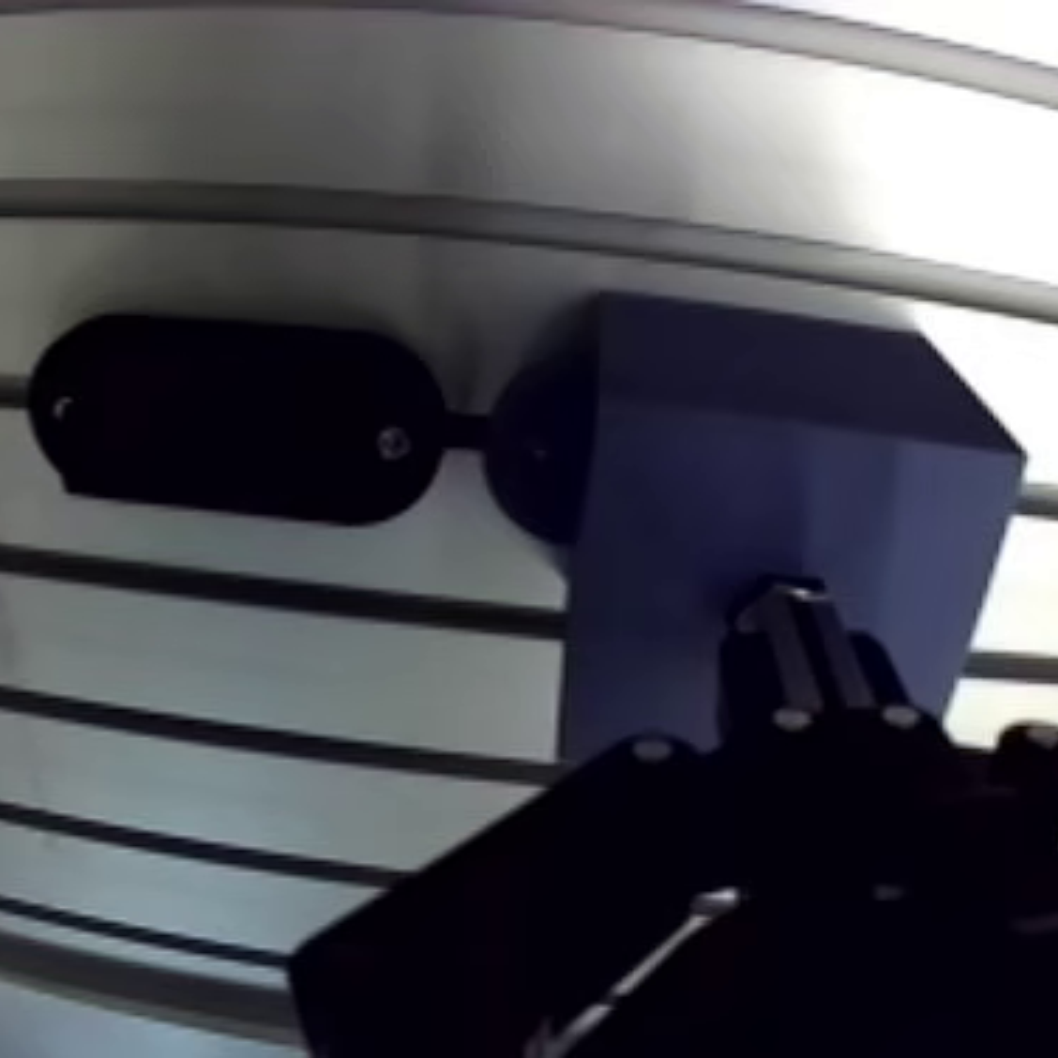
The black oblong holder is approximately 44mm in width.
In camera coordinates, the blue block has a depth of 180mm.
